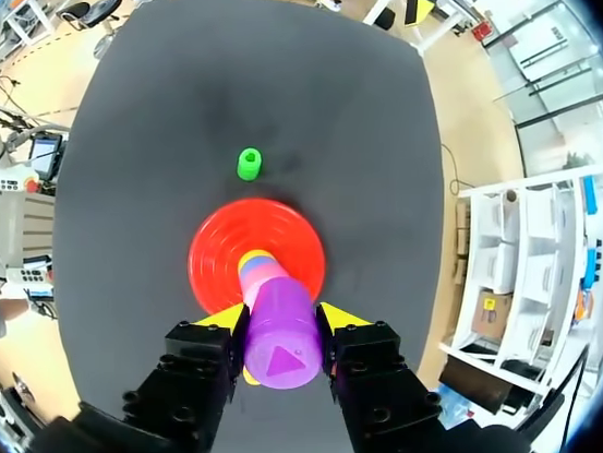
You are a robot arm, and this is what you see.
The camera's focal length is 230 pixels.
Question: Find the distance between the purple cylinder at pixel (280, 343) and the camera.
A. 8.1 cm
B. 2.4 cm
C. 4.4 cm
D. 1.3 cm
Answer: A

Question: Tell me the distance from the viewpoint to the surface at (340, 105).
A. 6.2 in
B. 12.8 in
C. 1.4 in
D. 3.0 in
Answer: B

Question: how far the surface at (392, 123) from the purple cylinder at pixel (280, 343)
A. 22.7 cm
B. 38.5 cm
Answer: B

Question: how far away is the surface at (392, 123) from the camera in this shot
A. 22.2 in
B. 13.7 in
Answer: B

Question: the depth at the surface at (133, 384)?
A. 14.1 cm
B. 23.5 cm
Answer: B

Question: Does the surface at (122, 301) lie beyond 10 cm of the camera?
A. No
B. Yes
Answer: B

